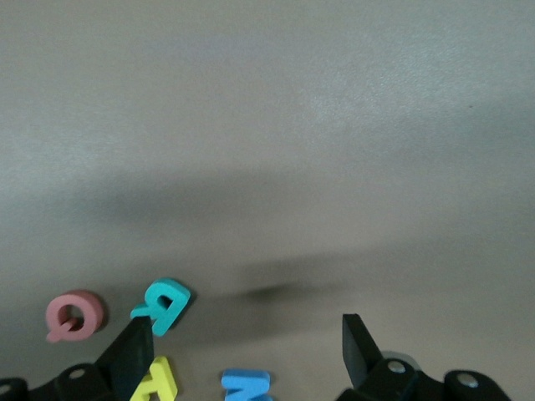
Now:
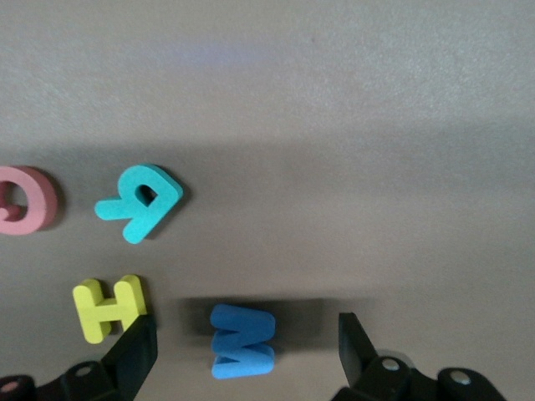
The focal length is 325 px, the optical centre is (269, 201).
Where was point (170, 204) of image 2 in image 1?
[182, 305]
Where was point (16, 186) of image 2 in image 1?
[74, 305]
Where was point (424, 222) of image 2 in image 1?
[365, 292]
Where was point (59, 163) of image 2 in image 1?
[102, 285]
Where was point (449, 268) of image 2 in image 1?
[390, 322]
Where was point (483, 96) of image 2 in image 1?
[388, 202]
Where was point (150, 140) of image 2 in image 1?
[163, 262]
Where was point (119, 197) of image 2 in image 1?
[146, 305]
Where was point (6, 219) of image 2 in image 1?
[69, 330]
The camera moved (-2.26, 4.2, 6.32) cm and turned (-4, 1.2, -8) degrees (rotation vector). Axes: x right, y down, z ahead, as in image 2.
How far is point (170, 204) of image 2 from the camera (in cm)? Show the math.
Match in image 1: (182, 305)
Lens distortion: small
Without the rotation = (182, 305) rotated by (4, -1.2, 8) degrees = (164, 268)
Parallax in y = 268 − 204 = 64 px
Pixels from centre = 268 − 201 = 67 px
Depth = (focal length × move down − pixels from centre × move ahead) / parallax = (325 × 4.2 − 67 × 6.32) / 64 = (1365 − 423.44) / 64 = 941.56 / 64 = 14.7 cm
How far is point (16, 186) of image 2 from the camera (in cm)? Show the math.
Match in image 1: (74, 305)
Lens distortion: small
Without the rotation = (74, 305) rotated by (4, -1.2, 8) degrees = (57, 253)
Parallax in y = 253 − 186 = 67 px
Pixels from centre = 253 − 201 = 52 px
Depth = (focal length × move down − pixels from centre × move ahead) / parallax = (325 × 4.2 − 52 × 6.32) / 67 = (1365 − 328.64) / 67 = 1036.36 / 67 = 15.5 cm
